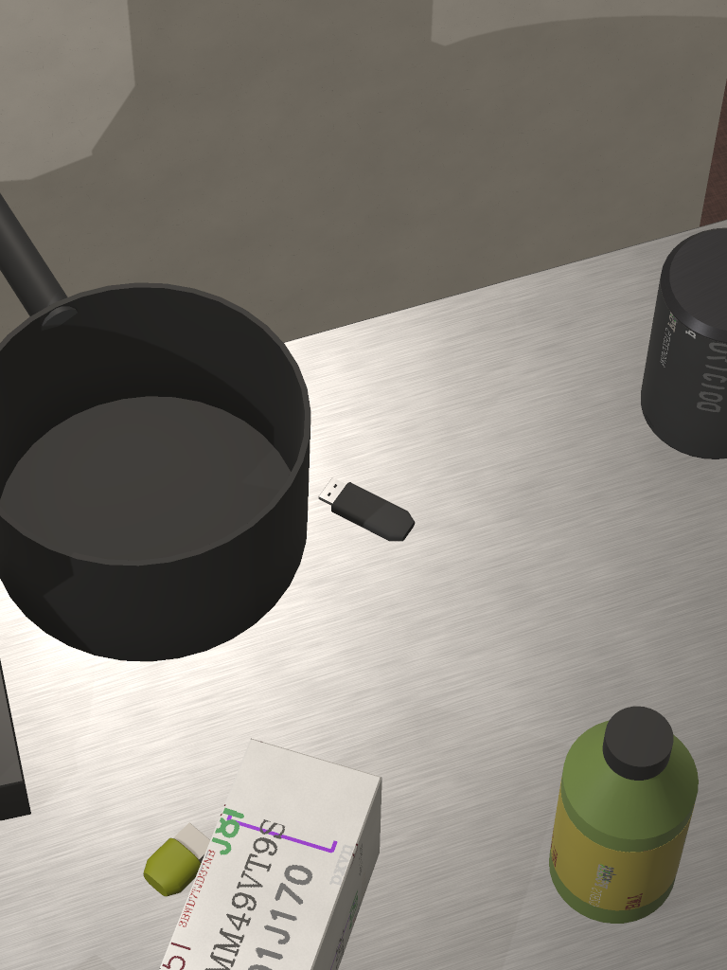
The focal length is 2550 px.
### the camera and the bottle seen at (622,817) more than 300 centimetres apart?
no

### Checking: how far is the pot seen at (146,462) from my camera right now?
135 centimetres

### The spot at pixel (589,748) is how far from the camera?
114 centimetres

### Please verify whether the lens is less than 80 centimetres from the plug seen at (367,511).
no

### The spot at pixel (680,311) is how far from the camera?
128 centimetres

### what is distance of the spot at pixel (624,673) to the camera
128 centimetres

